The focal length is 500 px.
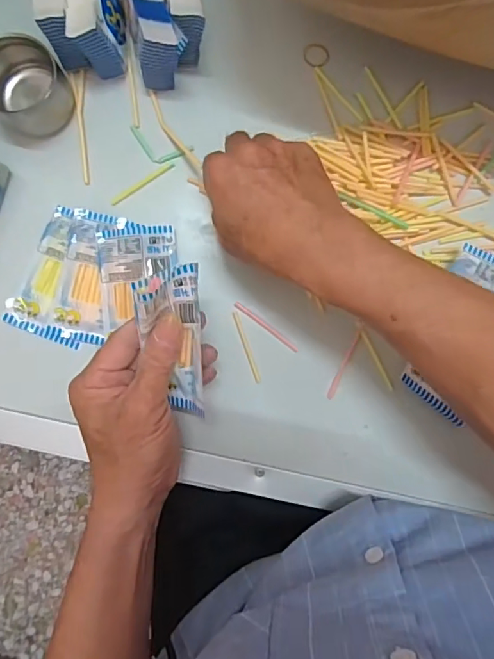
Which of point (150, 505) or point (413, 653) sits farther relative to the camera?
point (150, 505)

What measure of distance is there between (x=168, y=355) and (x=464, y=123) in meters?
0.317

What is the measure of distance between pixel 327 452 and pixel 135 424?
6.76 inches

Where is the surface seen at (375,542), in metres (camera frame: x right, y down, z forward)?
(0.081, 0.133, 0.326)

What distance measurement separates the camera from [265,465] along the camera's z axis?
418 millimetres

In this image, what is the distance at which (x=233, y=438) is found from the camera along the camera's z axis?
41.7 centimetres

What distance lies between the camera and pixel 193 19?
0.354 meters

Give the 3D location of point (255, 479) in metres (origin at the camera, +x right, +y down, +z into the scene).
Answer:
(0.007, 0.121, 0.417)

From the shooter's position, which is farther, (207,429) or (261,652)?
(207,429)

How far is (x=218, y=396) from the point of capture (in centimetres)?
41.7

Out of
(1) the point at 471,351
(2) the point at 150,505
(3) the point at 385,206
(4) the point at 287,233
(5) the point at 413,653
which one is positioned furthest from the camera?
(3) the point at 385,206

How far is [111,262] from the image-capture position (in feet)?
1.318

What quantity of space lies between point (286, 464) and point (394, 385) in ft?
0.359

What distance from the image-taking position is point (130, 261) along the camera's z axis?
0.403m

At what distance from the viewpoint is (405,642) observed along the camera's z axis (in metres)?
0.248

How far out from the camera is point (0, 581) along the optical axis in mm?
1086

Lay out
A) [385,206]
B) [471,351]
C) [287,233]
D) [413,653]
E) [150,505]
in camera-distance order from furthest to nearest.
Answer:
1. [385,206]
2. [150,505]
3. [287,233]
4. [471,351]
5. [413,653]

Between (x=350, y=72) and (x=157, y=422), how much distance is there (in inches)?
12.87

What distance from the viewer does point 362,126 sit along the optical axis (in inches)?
16.16

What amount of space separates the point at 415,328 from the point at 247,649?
187 mm

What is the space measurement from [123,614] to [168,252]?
0.256 meters

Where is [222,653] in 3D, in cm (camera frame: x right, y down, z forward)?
(-1.2, 15.9, 25.9)

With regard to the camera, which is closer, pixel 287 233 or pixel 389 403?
pixel 287 233
